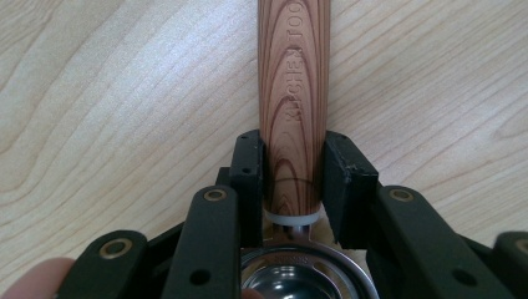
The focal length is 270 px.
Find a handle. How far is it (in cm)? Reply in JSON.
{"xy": [294, 21], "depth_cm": 7.5}
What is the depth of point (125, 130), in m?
0.109
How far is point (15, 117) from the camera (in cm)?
10.9
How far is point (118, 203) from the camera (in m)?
0.117
